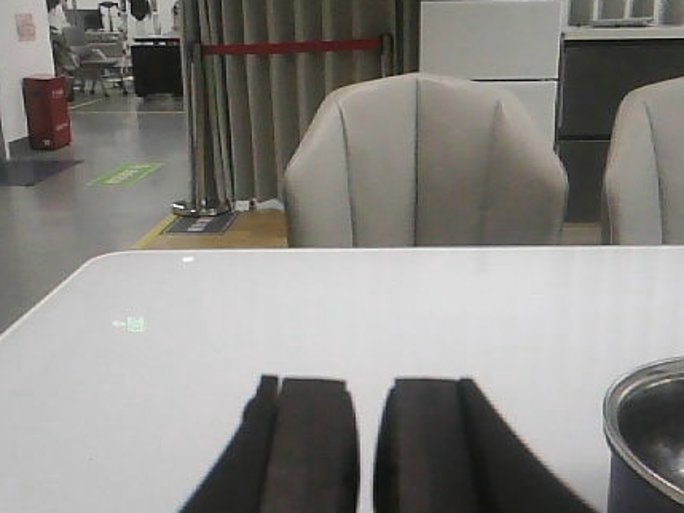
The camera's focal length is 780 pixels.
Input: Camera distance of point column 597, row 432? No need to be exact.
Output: Point column 597, row 432 sits 21 in from the camera.
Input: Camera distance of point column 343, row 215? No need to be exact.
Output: Point column 343, row 215 sits 54 in from the camera.
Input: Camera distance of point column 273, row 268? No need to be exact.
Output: Point column 273, row 268 sits 34 in from the camera.
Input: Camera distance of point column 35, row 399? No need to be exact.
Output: Point column 35, row 399 sits 22 in from the camera.
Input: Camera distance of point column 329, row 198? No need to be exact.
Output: Point column 329, row 198 sits 53 in from the camera.
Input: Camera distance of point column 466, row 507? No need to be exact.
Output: Point column 466, row 507 sits 4 in from the camera.
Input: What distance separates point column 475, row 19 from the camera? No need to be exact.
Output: From the lens, point column 475, row 19 is about 124 in away.
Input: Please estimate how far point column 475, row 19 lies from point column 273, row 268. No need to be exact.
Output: In the real scene, point column 475, row 19 and point column 273, row 268 are separated by 101 in, point to point.
